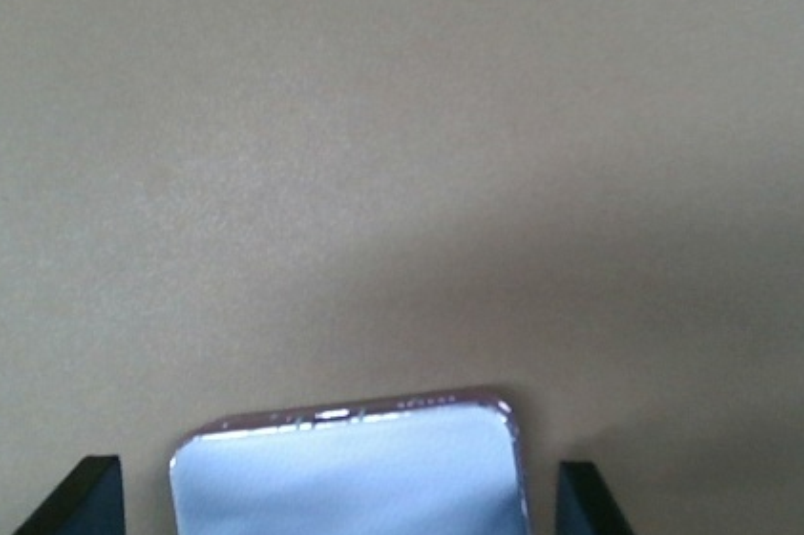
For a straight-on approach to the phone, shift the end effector 0.002 m right and 0.005 m down.
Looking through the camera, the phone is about 0.152 m away.
